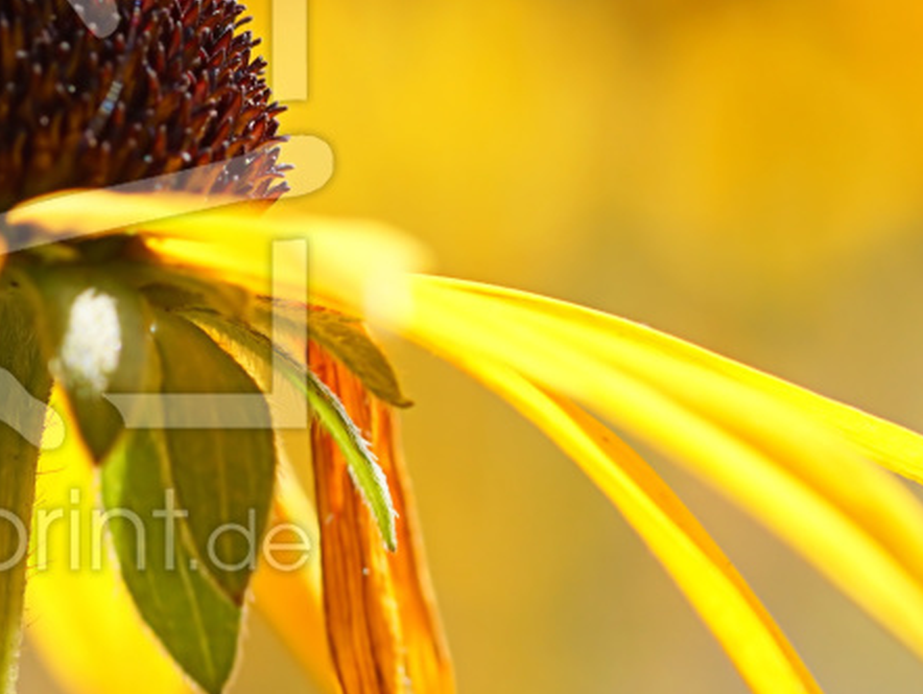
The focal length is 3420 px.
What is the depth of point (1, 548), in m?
0.12
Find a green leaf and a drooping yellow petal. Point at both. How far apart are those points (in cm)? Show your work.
Green leaf: pixel (216, 454), depth: about 12.6 cm
Drooping yellow petal: pixel (873, 440), depth: about 12.3 cm
Difference across the image: about 2.4 cm
Depth difference = 12.6 - 12.3 = 0.3 cm
Distance = sqrt(difference across the image^2 + depth difference^2) = sqrt(2.4^2 + 0.3^2) = 2.4 cm
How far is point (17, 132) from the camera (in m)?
0.14
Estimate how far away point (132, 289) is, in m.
0.13
